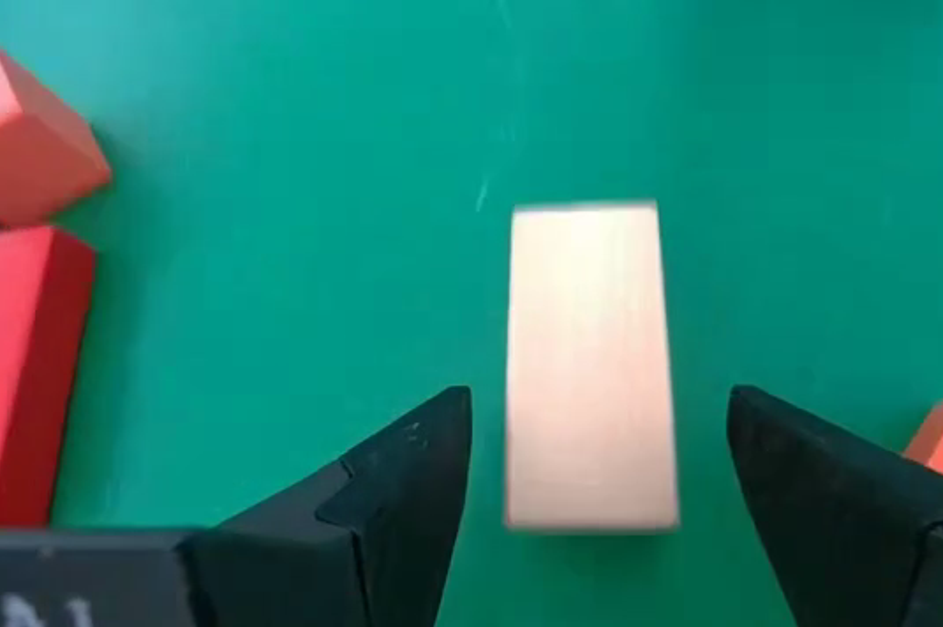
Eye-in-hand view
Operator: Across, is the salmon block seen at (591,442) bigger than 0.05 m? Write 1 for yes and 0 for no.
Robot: 0
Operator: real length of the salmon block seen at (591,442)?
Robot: 0.061 m.
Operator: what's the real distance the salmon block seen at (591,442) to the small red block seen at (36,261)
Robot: 0.144 m.
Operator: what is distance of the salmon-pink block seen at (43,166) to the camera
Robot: 0.150 m.
